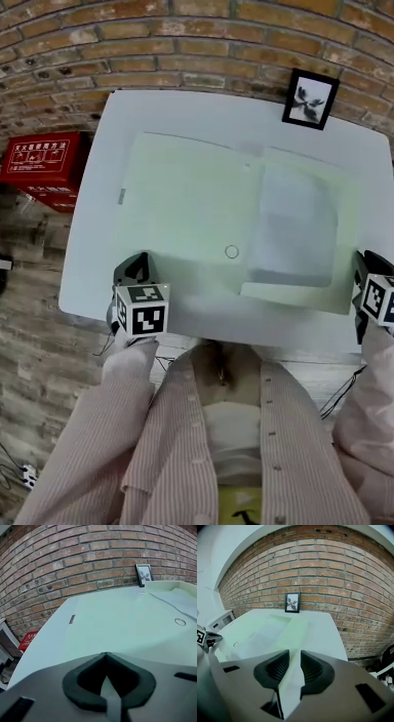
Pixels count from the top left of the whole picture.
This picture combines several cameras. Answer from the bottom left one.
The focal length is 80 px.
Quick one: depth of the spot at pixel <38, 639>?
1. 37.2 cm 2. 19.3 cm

2

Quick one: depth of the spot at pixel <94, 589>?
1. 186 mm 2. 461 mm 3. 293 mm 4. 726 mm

2

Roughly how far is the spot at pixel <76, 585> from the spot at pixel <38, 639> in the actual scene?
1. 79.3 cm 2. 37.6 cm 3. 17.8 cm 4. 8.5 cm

2

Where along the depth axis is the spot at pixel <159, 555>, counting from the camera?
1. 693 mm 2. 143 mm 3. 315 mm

3

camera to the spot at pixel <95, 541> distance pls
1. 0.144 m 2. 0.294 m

2

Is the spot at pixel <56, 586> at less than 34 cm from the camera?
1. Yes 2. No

2

